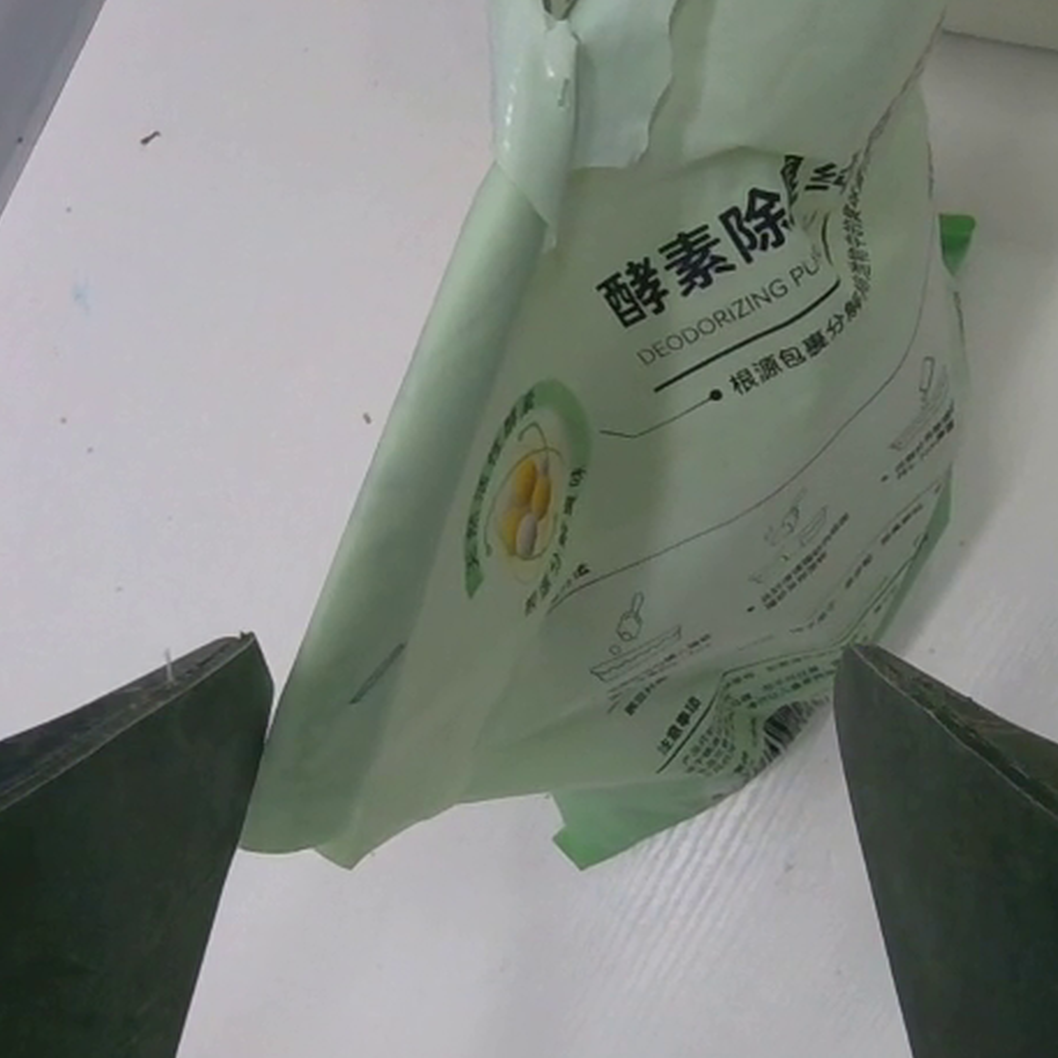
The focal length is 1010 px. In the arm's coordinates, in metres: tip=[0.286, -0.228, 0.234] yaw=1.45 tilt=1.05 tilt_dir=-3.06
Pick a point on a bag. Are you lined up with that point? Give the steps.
Bag: at (649, 512)
Where the gripper would land, going straight down: (707, 664)
Error right in the picture ≈ 0.001 m
Error up in the picture ≈ 0.029 m
Picture right, in the arm's axes = (cos(yaw), sin(yaw)) = (cos(1.45), sin(1.45)) = (0.121, 0.993)
Picture up, in the arm's axes = (-sin(yaw), cos(yaw)) = (-0.993, 0.121)
Move = error right · picture right + error up · picture up = 0.001 · (0.121, 0.993) + 0.029 · (-0.993, 0.121) = (-0.029, 0.005) m
Target = tip + move = (0.286, -0.228) + (-0.029, 0.005) = (0.257, -0.223) m
Distance to move = √((-0.029)² + 0.005²) = 0.029 m
Lined up (within 0.02 m)? 0.029 ≥ 0.02, so no
